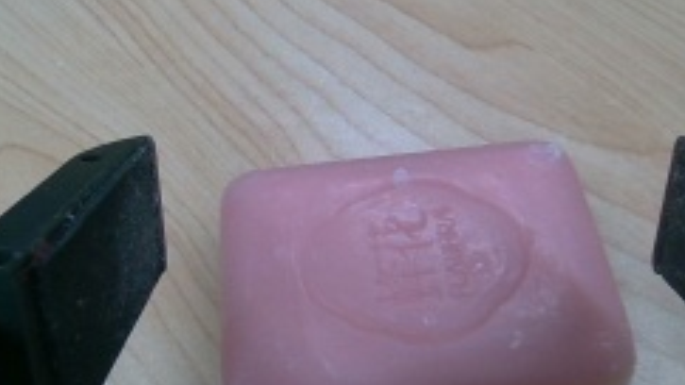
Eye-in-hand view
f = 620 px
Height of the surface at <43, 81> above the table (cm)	0.0
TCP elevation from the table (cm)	3.9
